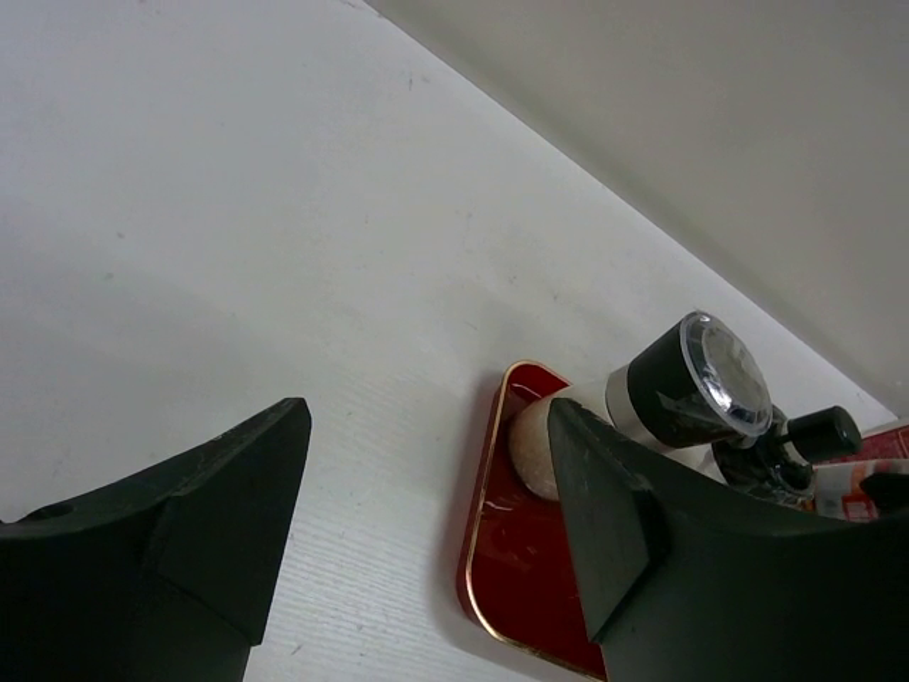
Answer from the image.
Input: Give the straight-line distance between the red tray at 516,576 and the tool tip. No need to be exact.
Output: It measures 19cm.
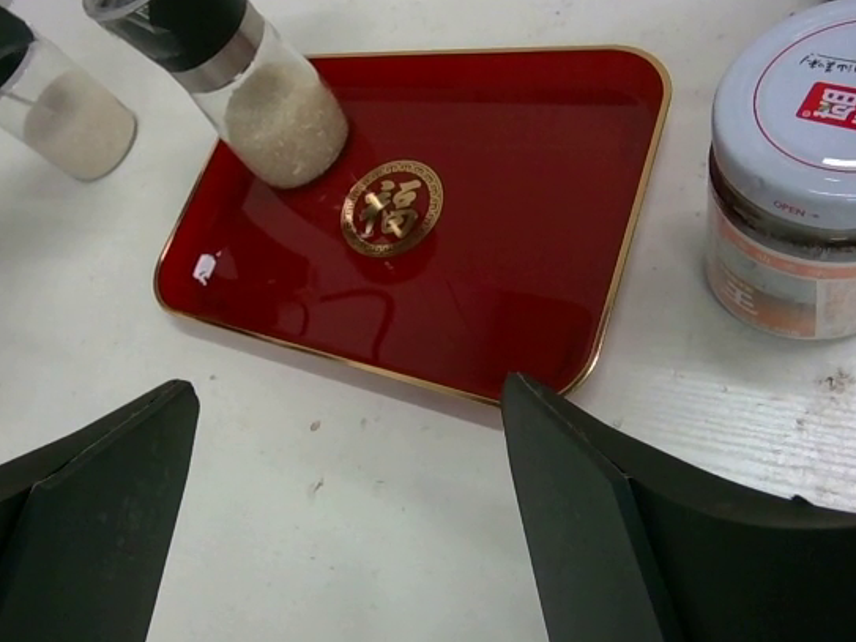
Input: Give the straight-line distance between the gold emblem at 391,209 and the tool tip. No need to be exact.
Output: It measures 18cm.
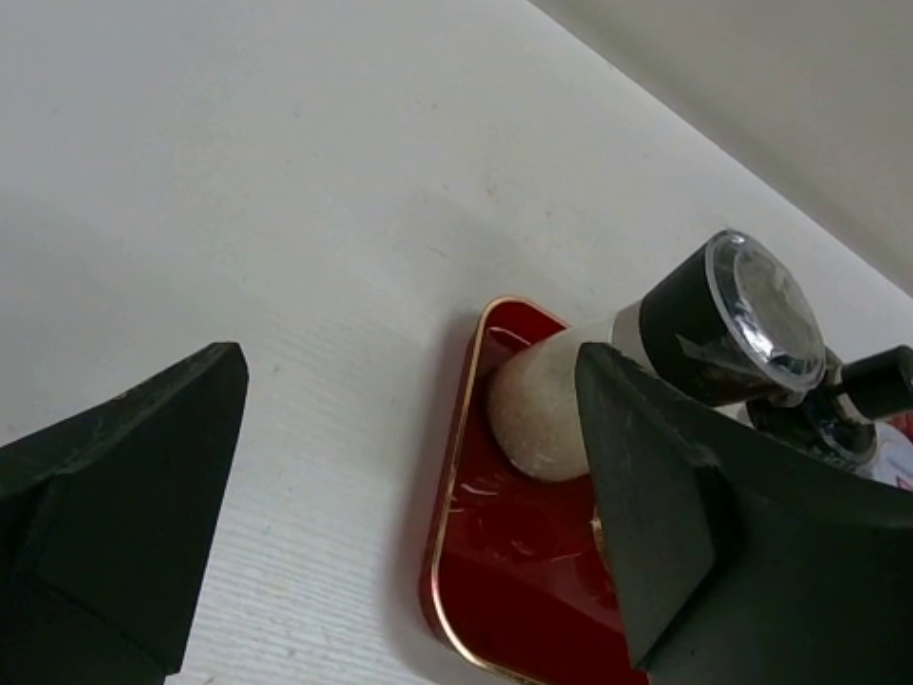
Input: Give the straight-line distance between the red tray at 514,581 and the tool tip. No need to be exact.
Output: It measures 20cm.
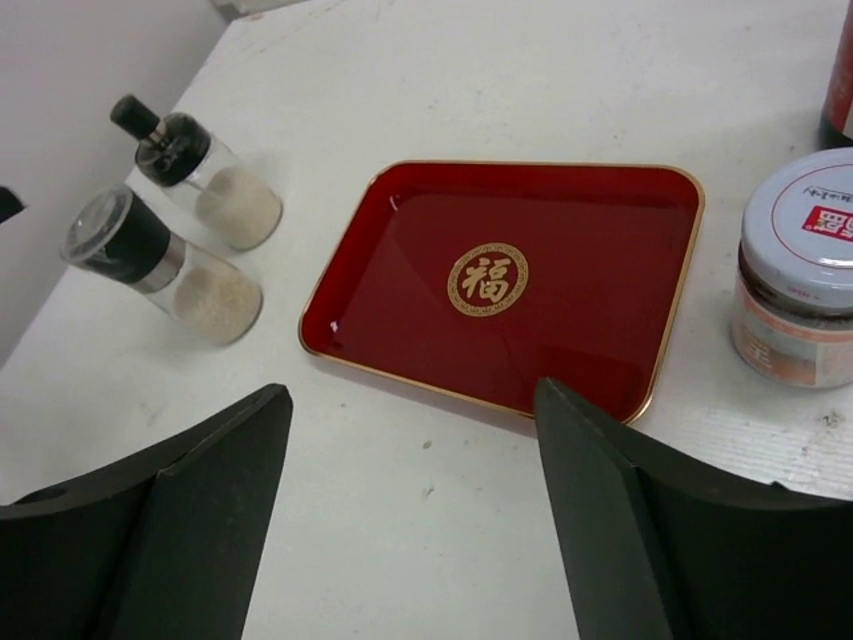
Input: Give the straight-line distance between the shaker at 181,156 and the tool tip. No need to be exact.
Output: It measures 34cm.
